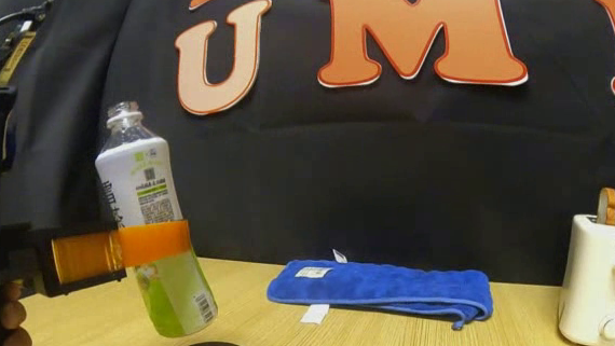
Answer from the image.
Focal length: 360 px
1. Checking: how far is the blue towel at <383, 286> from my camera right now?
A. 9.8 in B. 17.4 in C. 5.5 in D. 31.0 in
B
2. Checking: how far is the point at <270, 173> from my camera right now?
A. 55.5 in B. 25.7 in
B
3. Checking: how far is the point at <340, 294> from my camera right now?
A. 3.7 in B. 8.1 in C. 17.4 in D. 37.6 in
C
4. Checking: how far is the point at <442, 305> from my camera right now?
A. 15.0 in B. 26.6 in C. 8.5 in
A
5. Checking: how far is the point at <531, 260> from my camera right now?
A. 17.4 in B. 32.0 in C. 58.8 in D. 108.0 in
A
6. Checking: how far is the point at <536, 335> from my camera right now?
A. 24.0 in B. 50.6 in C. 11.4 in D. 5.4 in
C
